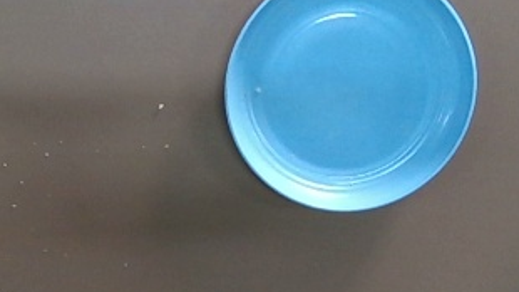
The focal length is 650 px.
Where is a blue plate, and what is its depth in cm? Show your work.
Position in the image: (352, 69)
Edges: (226, 87), (476, 87)
Span in pixels = 476 - 226 = 250 px
Real span ≈ 19.6 cm
Distance = focal length · real span / span in pixels = 650 · 19.6 / 250 = 51.0 cm
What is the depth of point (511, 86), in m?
0.534
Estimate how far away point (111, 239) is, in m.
0.559
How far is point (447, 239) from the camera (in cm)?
56.5
